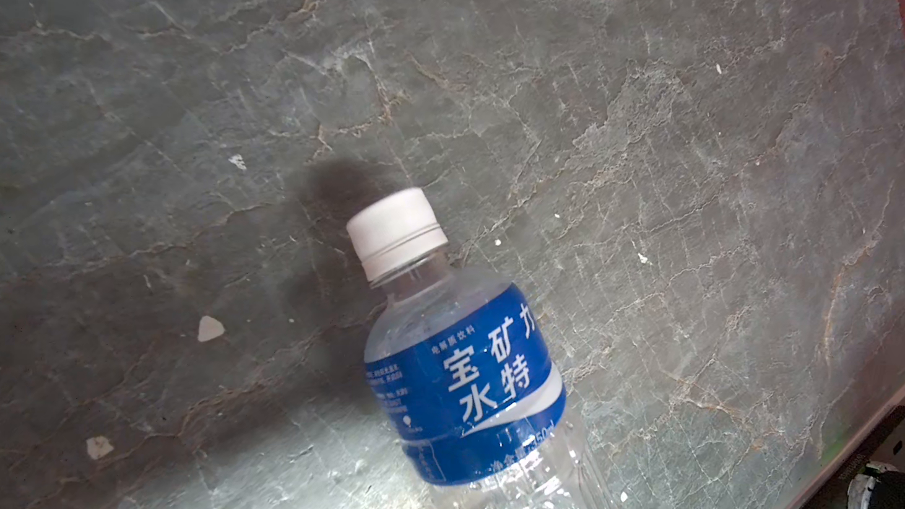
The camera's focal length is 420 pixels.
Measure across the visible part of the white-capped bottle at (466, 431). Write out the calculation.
Physical size ≈ 5.6 cm
Opposite edges: (412, 460), (561, 383)
Size in the image = √((561 − 412)² + (460 − 383)²) = 168 px
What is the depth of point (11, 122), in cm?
13.2
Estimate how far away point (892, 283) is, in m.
0.361
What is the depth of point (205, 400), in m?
0.152
